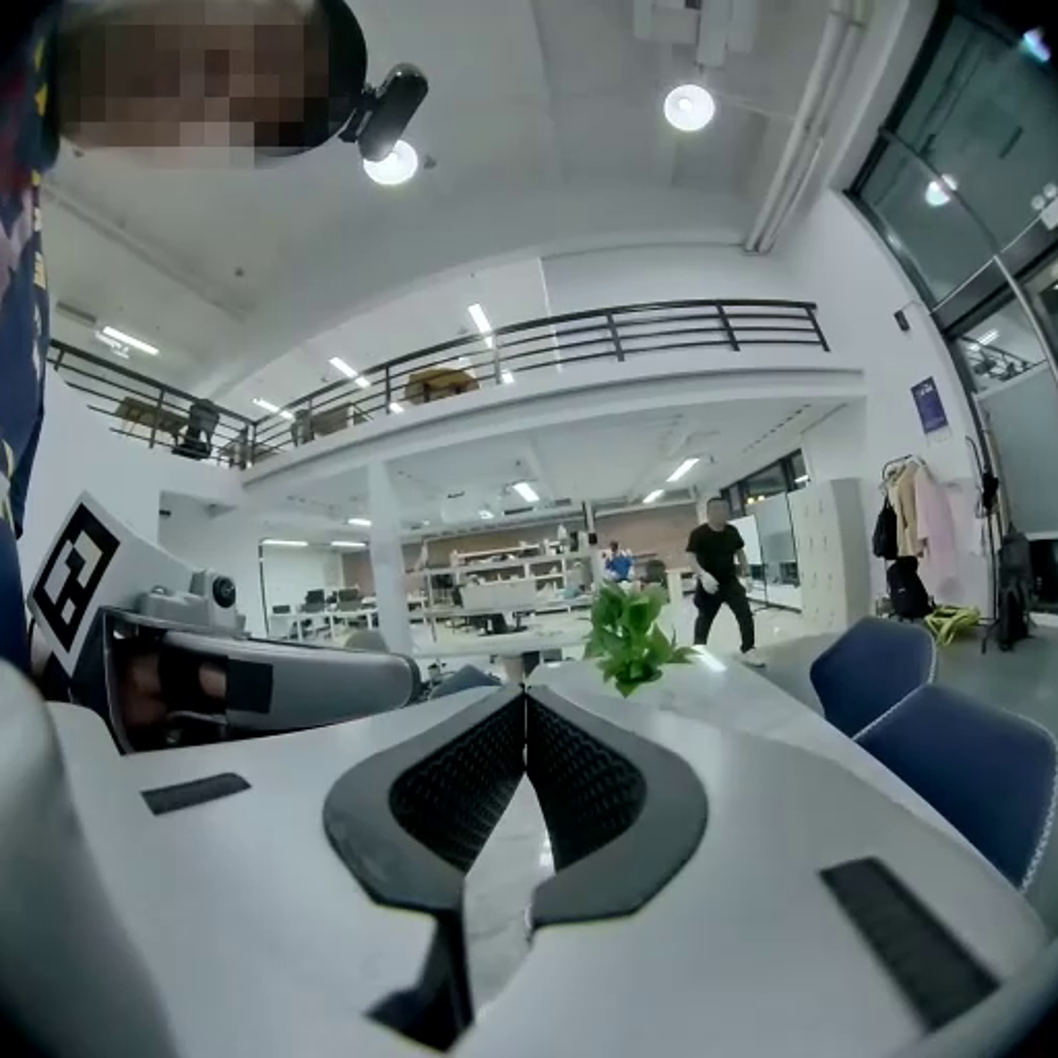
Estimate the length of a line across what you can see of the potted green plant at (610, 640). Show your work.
Physical size ≈ 15.7 cm
Endpoints: (585, 653), (659, 616)
Apparent size = sqrt((659 - 585)^2 + (653 - 616)^2) = 83 px
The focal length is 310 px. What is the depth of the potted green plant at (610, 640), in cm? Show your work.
Depth = focal length * physical size / apparent size = 310 * 15.7 / 83 = 58.6 cm
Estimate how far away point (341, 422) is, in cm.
355.3
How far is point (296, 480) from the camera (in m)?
3.236
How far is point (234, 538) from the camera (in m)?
3.988
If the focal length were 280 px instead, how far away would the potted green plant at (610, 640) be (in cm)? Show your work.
Depth = focal length * physical size / apparent size = 280 * 15.7 / 83 = 53.0 cm
